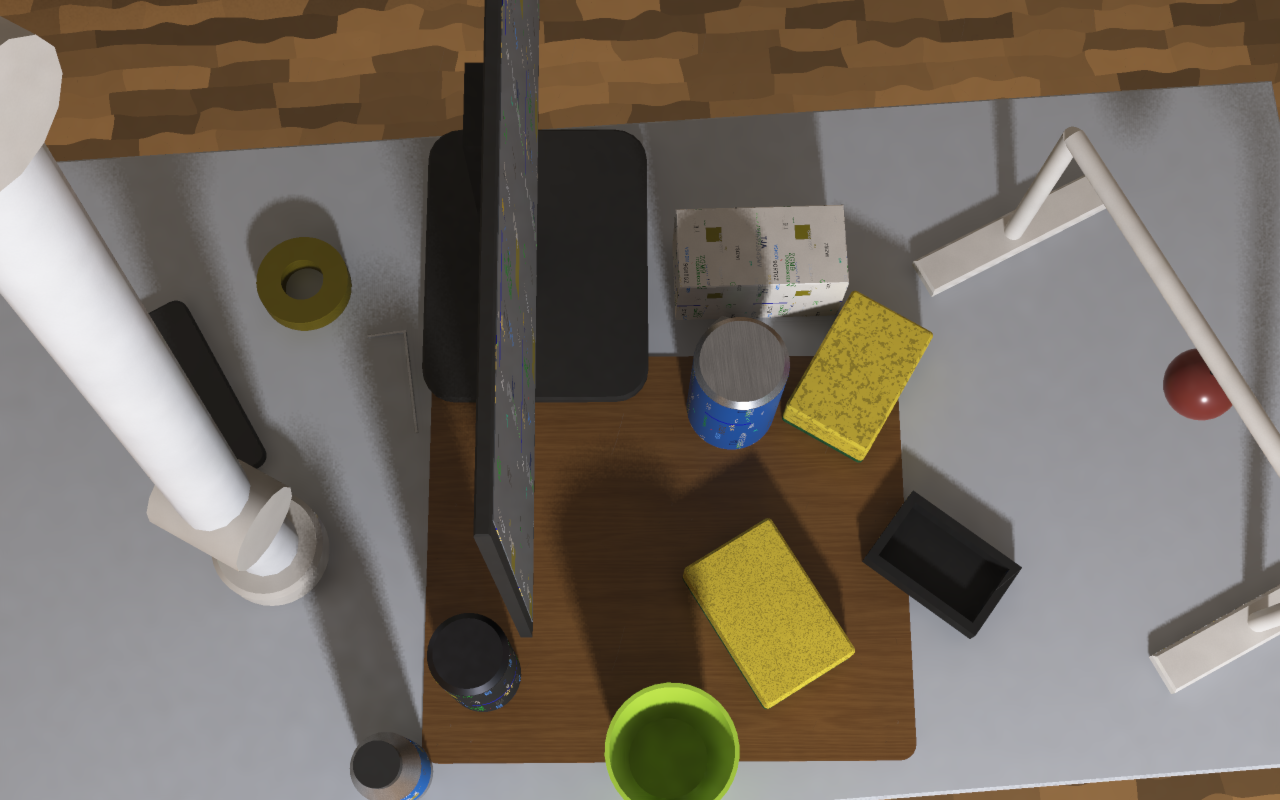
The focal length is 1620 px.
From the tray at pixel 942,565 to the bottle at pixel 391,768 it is 16.7 inches.
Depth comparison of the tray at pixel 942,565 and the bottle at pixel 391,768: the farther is the tray.
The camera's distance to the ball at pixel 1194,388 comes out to 41.6 inches.
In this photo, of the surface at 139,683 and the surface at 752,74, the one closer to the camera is the surface at 139,683.
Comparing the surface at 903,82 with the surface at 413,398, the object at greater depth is the surface at 903,82.
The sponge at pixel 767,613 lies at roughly 45.0 inches from the camera.
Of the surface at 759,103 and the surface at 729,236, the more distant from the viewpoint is the surface at 759,103.
